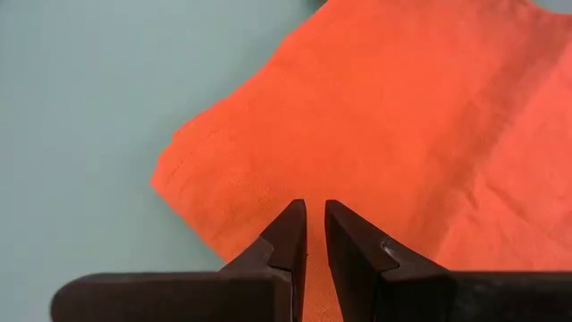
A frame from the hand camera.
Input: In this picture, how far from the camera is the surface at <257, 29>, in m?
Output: about 0.199 m
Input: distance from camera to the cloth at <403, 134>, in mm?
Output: about 149 mm
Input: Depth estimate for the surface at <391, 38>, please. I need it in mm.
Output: about 168 mm
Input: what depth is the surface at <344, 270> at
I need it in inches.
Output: about 3.1 in
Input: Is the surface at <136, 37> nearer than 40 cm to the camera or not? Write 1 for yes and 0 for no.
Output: 1
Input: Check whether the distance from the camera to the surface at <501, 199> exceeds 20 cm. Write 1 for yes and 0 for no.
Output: 0
